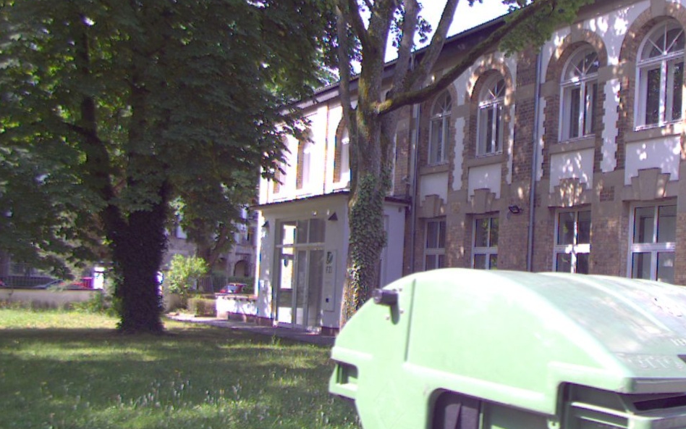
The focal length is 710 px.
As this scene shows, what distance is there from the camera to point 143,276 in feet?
54.9

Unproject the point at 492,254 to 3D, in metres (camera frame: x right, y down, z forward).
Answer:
(3.99, 1.01, 18.65)

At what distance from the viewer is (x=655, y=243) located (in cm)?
1487

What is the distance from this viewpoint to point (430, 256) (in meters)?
20.3

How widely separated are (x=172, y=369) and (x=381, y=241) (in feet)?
12.6

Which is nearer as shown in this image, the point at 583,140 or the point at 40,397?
the point at 40,397

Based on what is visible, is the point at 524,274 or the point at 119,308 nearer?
the point at 524,274

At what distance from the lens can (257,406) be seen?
776cm

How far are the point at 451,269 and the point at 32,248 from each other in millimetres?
10320

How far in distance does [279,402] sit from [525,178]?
36.4ft

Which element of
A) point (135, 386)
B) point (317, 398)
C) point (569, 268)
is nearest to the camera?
point (317, 398)

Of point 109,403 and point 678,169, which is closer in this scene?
point 109,403

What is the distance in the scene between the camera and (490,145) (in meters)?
18.9

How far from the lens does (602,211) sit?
15030 mm

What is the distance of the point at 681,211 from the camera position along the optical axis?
13.5 meters

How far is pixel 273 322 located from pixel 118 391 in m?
15.6

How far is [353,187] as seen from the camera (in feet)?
81.7

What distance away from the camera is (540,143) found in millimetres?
16735

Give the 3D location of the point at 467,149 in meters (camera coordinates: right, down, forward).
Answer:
(3.42, -1.71, 19.34)

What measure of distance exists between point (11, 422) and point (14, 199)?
947cm

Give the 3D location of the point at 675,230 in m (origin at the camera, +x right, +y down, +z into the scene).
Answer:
(6.93, 0.27, 14.12)

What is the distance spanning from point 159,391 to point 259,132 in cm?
744

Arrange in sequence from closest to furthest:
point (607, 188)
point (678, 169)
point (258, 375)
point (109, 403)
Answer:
1. point (109, 403)
2. point (258, 375)
3. point (678, 169)
4. point (607, 188)
